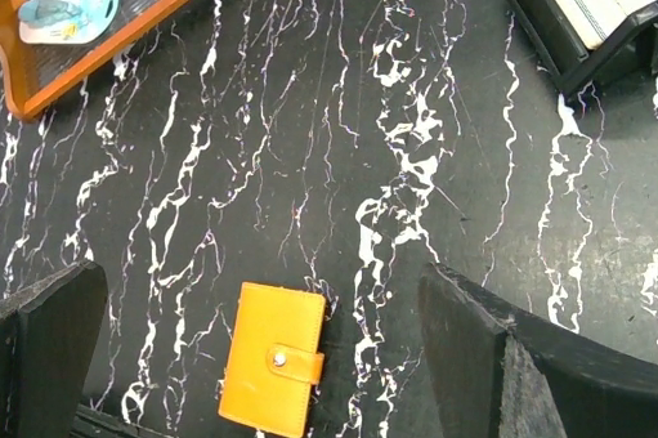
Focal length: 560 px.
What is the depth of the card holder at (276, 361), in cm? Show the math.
Physical size ≈ 10.3 cm
Edge pixels: (262, 429), (289, 289)
Size in the image = √((289 − 262)² + (429 − 289)²) = 143 px
Distance from the camera = focal length × physical size / size in the image = 560 × 10.3 / 143 = 40.3 cm
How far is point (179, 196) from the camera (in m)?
0.524
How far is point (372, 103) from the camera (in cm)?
44.7
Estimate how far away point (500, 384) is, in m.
0.093
